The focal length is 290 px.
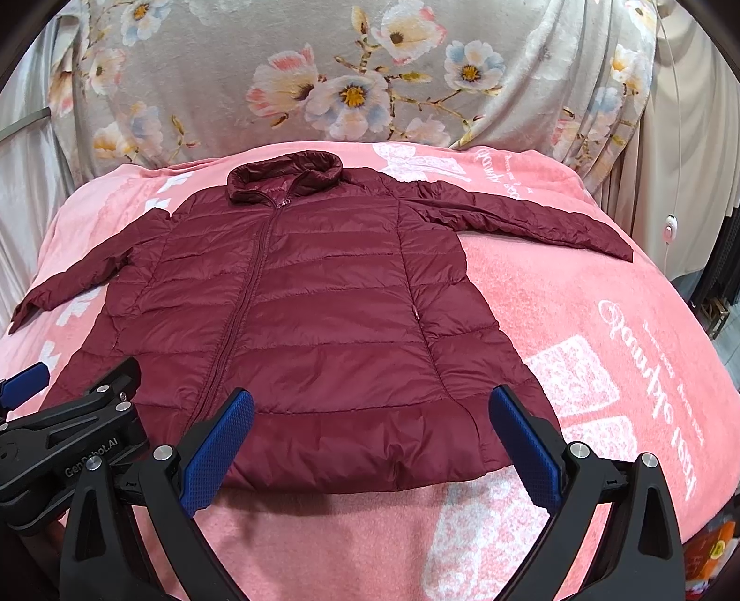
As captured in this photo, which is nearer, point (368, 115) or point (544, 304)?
point (544, 304)

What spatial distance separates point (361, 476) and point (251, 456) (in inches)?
2.71

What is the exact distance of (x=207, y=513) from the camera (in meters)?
0.144

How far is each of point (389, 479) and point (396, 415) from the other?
4.3 centimetres

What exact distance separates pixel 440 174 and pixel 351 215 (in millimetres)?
286

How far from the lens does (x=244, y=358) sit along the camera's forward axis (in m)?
0.219

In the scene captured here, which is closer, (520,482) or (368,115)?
(520,482)

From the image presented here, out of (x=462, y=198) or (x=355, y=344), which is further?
(x=462, y=198)

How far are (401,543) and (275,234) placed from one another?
36.4 centimetres

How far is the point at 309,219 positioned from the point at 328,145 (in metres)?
0.400

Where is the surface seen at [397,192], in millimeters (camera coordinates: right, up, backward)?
(43, 174, -446)

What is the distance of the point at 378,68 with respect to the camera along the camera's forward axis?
529mm

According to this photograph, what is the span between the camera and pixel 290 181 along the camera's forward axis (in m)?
0.512

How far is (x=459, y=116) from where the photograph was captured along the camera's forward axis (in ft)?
2.102

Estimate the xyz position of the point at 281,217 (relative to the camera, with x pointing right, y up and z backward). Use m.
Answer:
(-0.130, 0.122, -0.402)

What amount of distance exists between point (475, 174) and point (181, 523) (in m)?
0.768

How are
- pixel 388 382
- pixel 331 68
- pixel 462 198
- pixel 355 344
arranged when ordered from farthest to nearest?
pixel 331 68
pixel 462 198
pixel 355 344
pixel 388 382

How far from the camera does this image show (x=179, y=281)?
0.312 m

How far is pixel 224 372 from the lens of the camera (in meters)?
0.212

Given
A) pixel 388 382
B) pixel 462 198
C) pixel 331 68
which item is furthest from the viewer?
pixel 331 68

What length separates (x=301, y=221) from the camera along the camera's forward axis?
38.7cm

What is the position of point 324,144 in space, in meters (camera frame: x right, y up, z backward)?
(-0.121, 0.411, -0.679)

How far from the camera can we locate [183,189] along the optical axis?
22.41 inches
